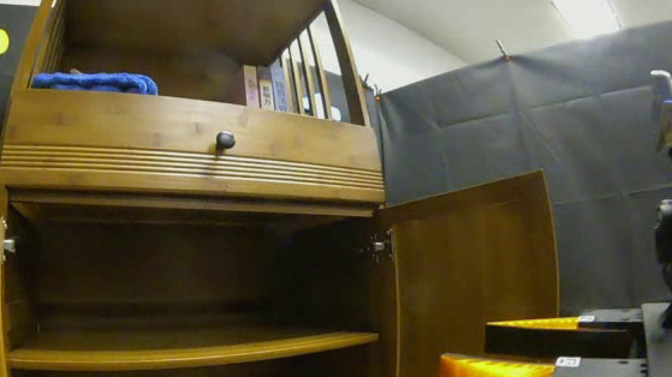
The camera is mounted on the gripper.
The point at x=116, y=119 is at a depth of 0.417 meters.
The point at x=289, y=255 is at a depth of 0.809 meters.
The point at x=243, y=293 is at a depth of 0.782 meters.
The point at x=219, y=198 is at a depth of 0.472 meters.
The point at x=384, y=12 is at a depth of 2.627 meters.
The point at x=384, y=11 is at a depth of 2.607 meters.
